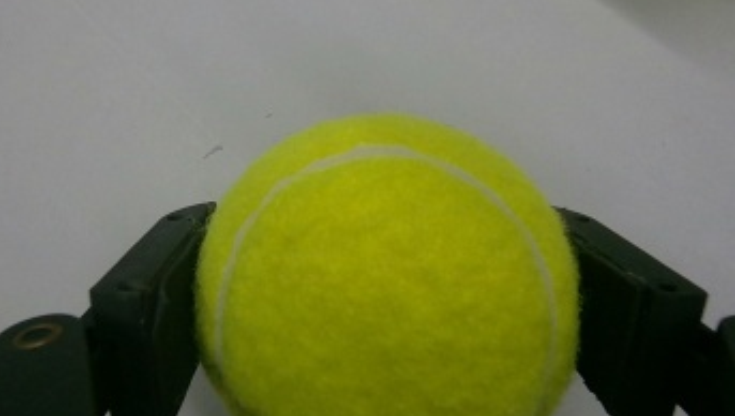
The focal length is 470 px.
Looking at this photo, is point 146,13 farther from the camera than the yellow tennis ball at 384,292?
Yes

In three-dimensional space, how far apart are the yellow tennis ball at 384,292 and point 273,138? Use centimeters.
8.6

How far is point 112,106 from me, looking through this camera? Use centimeters.
13.4

